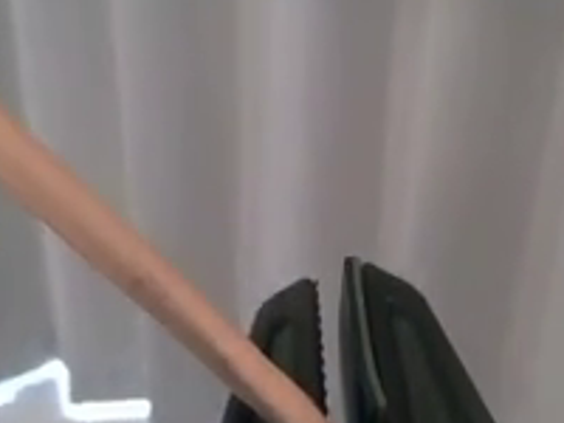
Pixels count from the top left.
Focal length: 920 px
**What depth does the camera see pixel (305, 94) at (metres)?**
1.099 m.

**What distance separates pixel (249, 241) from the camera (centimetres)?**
128.3 cm.

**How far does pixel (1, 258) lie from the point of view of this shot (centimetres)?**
152.3 cm.

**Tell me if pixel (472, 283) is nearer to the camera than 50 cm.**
No.

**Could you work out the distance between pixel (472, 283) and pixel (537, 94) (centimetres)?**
26.0 cm.

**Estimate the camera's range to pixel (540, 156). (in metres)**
1.007 m.

